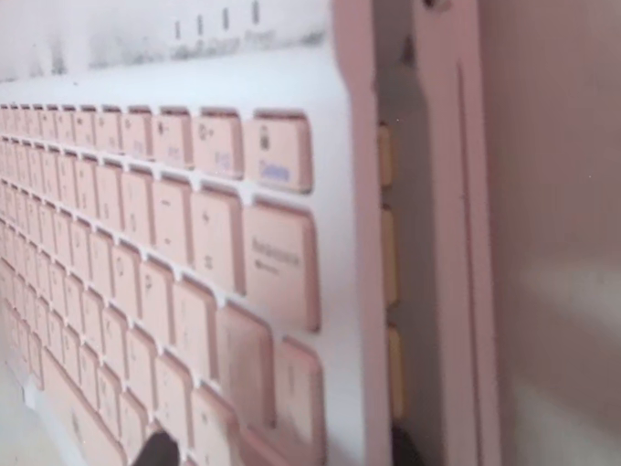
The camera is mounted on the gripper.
(1) Need depth of the surface at 615,344 from the camera.
Solution: I'd say 98 millimetres.
(2) Distance of the top pink keypad seen at 184,253 from camera < 200 millimetres? Yes or no?
Solution: Yes.
(3) Quick check: how far is the surface at 76,177 from the top pink keypad seen at 184,253?
Solution: Best guess: 70 millimetres.
